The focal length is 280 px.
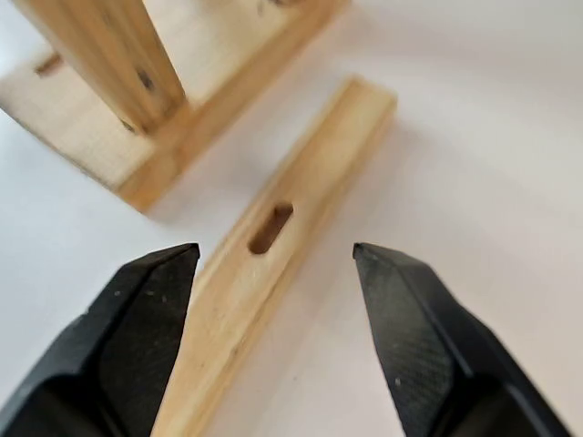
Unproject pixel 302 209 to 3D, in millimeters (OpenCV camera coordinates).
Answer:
(10, -12, 138)

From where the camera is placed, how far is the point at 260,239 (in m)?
0.137

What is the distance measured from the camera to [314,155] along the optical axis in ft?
0.492

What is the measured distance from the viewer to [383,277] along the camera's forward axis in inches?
3.06

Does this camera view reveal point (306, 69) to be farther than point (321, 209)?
Yes

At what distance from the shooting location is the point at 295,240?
0.432ft

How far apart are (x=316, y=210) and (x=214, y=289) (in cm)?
6.1

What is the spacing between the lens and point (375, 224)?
15.2 cm

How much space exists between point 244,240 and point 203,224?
37 millimetres

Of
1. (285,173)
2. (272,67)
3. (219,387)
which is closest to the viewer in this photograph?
(219,387)

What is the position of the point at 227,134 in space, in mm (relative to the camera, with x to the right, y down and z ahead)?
(-36, -65, 180)

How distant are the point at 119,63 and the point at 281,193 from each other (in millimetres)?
90

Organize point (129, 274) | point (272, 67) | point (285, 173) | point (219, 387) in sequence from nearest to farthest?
point (129, 274) → point (219, 387) → point (285, 173) → point (272, 67)

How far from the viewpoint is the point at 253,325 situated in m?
0.122

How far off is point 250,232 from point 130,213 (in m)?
0.079

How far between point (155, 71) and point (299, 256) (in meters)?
0.114

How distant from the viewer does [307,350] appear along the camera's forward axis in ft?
0.427

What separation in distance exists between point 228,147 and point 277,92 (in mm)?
54

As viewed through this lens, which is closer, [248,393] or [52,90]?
[248,393]

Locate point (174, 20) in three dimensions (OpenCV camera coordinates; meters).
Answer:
(-0.073, -0.145, 0.187)

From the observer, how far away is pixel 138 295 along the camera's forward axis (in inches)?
2.46

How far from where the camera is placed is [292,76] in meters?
0.193

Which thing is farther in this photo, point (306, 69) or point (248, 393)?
point (306, 69)
